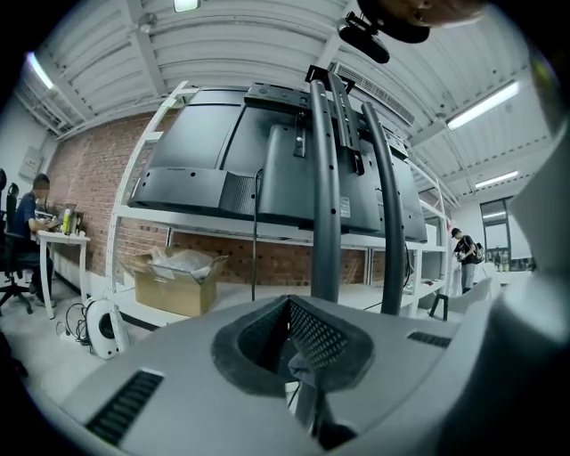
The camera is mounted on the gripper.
Compute the norm of the vector from the cardboard box located at (174, 280) to the TV located at (204, 169).
[1] 196 mm
[2] 424 mm
2
Is the TV located at (204, 169) further away from the camera than the cardboard box located at (174, 280)?
[1] Yes
[2] No
2
From this vantage point, how far off is point (199, 293)?
[1] 427 mm
[2] 46 mm
[3] 97 mm
[4] 203 mm
1
What distance is there between point (273, 286) and point (195, 143)?
[1] 1115 mm
[2] 719 mm
1
What's the as-the-crow-flies distance from point (243, 293) to point (373, 278)?
[1] 347 mm
[2] 706 mm
[3] 1436 mm
[4] 171 mm
3
How far away does point (231, 151) sit from the point where this was shot?
[1] 163 mm
[2] 1384 mm
[3] 679 mm
[4] 333 mm
4
Please report the distance between the lens and point (280, 246).
[1] 2628 mm
[2] 1768 mm
[3] 3905 mm
[4] 1189 mm
4
